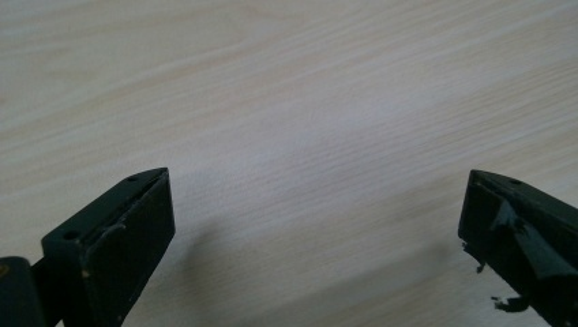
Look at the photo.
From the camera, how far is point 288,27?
15.8 cm
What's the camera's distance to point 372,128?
13.3 cm
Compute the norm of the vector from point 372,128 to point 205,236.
8.6 cm
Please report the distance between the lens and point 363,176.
12.5 cm
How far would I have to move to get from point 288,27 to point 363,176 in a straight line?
9.1 cm
